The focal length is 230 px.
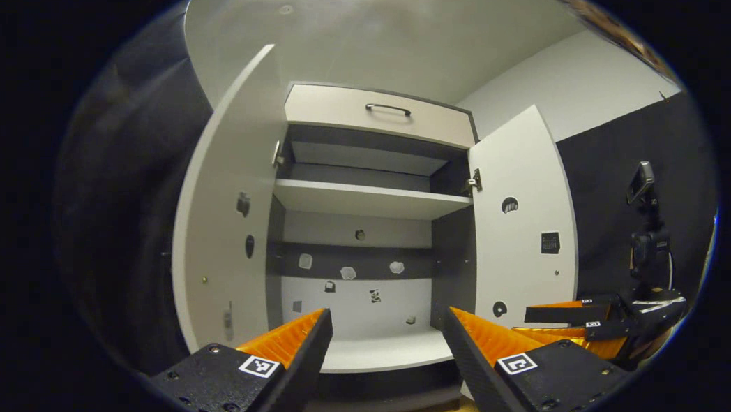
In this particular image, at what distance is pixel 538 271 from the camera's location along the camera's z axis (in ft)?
0.940

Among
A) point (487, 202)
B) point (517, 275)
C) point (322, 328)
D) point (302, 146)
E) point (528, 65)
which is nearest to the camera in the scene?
point (322, 328)

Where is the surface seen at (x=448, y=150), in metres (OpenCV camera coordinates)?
(0.200, -0.154, 0.499)

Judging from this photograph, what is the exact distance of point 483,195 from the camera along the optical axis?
452 mm

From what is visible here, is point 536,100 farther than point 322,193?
Yes

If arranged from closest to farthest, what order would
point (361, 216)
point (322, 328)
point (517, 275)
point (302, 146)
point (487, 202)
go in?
point (322, 328) → point (517, 275) → point (487, 202) → point (302, 146) → point (361, 216)

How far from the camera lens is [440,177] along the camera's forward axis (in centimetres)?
66.8

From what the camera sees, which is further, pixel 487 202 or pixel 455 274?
pixel 455 274

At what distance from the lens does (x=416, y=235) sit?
2.338ft

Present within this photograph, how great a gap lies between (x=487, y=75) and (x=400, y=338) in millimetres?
2198

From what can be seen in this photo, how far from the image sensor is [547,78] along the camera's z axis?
3.061 ft

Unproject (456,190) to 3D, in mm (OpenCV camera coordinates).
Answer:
(250, -48, 577)

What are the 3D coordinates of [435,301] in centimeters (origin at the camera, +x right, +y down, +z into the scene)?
(22.2, 35.1, 63.7)

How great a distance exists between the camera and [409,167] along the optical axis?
67.6 cm

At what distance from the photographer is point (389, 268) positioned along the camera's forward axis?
26.52 inches

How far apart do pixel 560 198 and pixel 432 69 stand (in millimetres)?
1799

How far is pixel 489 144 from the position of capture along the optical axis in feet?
1.431

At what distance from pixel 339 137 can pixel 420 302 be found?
614 millimetres

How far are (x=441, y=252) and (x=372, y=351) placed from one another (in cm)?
39.5

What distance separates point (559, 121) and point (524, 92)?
45.7 cm

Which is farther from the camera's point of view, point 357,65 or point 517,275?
point 357,65

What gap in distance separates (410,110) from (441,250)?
46.7cm

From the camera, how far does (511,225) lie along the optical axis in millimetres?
368
